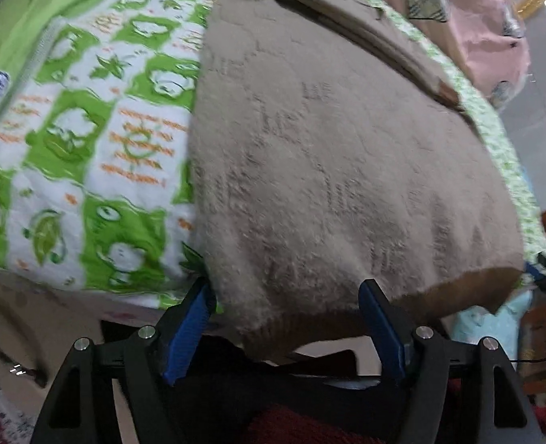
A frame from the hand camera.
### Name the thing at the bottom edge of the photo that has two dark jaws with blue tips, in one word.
gripper

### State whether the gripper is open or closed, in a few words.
It is open.

### Using depth, how far is the beige fleece garment located at 332,172 from the green-and-white patterned bedspread located at 91,156?
117mm.

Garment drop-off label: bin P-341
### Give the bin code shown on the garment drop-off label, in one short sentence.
The bin code is P-341.

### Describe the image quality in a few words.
Grainy, with purple-tinged speckling.

### What is the depth value of the green-and-white patterned bedspread located at 91,156?
78mm.

